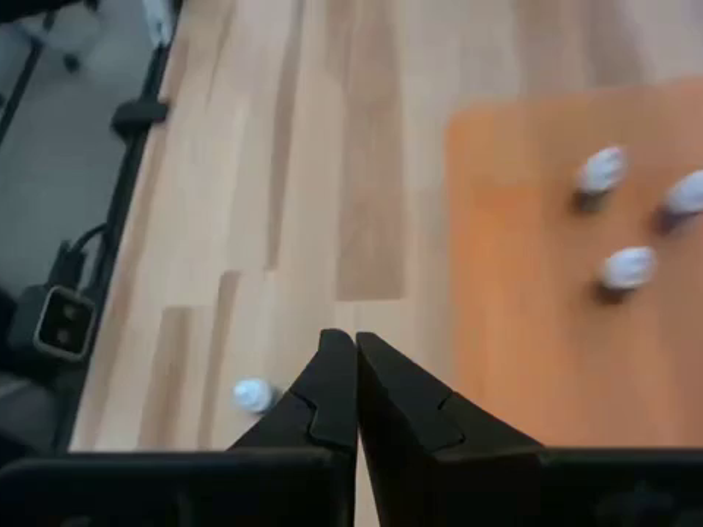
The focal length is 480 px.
**Question:** Which is further into the scene, the lone bottle at pixel (255, 394) or point (255, 160)?
**Answer:** point (255, 160)

**Question:** Range to point (94, 415)? Answer in inches. A rough figure will do.
**Answer:** 12

**Question:** If you measured from the camera, would point (700, 434) or point (328, 106) be closer?
**Answer:** point (700, 434)

**Question:** For the log: distance between point (5, 255) and the lone bottle at pixel (255, 394)? Answer in inches. A rough figure will do.
**Answer:** 60

**Question:** Which is nearer to us in this shot, point (5, 255) or point (265, 390)?
**Answer:** point (265, 390)

**Question:** Checking: how far is point (602, 314) from my camera right now? Answer in inches. A rough figure will do.
**Answer:** 11

